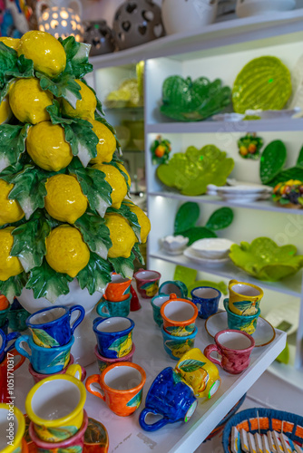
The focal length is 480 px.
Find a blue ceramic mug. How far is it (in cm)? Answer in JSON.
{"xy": [168, 400], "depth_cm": 63.5}
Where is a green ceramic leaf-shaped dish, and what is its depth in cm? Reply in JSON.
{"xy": [196, 169], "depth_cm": 173.2}
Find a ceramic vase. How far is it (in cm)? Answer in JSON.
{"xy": [84, 326], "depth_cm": 77.8}
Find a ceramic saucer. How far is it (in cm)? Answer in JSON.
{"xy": [258, 335], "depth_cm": 82.1}
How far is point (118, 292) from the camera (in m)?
0.846
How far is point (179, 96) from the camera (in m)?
1.697
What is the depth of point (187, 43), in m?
1.477
